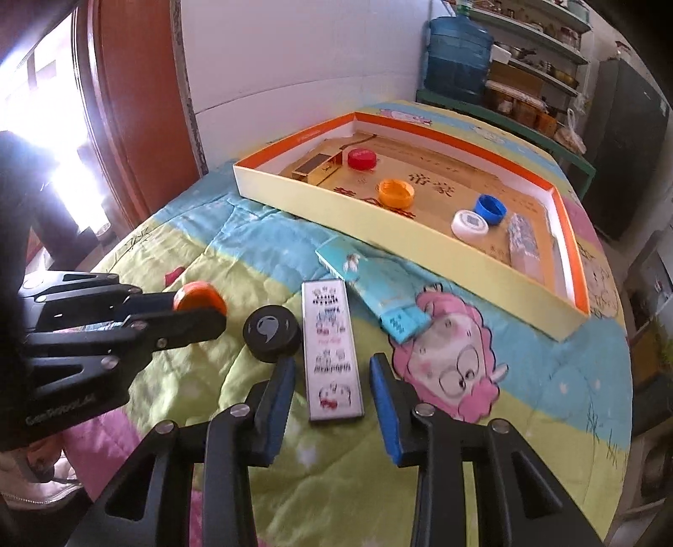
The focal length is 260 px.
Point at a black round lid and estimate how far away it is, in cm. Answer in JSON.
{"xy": [272, 333], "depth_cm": 12.6}
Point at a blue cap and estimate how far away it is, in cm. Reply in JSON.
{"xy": [489, 208], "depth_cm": 20.1}
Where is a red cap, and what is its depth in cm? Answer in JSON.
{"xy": [361, 158], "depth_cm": 23.2}
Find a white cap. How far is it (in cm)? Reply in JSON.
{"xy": [468, 227], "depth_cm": 17.5}
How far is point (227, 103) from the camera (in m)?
0.227
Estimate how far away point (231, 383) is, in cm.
12.0
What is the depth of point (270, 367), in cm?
12.6
